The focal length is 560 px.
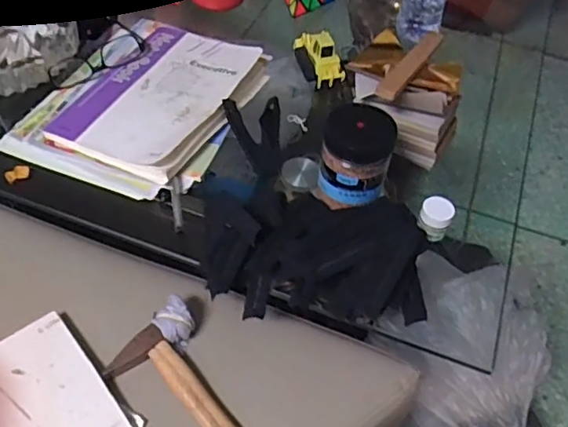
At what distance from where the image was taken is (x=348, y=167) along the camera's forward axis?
1.959 ft

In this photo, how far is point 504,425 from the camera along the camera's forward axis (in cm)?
68.9

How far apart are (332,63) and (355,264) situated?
343mm

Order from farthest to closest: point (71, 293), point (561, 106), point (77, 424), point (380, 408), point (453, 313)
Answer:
point (561, 106) > point (453, 313) > point (71, 293) > point (380, 408) > point (77, 424)

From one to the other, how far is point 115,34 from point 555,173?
3.697 feet

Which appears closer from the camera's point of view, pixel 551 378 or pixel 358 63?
pixel 358 63

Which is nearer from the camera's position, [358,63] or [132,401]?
[132,401]

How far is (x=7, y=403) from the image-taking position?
528 millimetres

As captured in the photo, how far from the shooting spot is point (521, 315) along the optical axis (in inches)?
27.61

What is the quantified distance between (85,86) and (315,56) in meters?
0.318

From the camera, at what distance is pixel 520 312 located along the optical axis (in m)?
0.702

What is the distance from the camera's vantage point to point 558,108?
5.533ft

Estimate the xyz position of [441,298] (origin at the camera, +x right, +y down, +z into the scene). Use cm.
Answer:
(20.4, 11.0, 72.6)

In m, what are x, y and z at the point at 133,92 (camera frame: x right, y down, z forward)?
(-0.192, -0.155, 0.718)

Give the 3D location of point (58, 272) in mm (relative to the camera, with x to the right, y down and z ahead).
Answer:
(-263, 69, 652)

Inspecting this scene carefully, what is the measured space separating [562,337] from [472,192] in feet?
1.300

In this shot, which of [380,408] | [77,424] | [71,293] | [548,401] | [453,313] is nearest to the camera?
[77,424]

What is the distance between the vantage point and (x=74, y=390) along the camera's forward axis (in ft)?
1.763

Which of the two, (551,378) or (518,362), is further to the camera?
(551,378)

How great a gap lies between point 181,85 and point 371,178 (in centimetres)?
29.3

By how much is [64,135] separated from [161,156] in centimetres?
12.8

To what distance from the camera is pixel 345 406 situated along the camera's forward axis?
57.0 centimetres

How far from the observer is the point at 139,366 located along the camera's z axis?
56.2cm
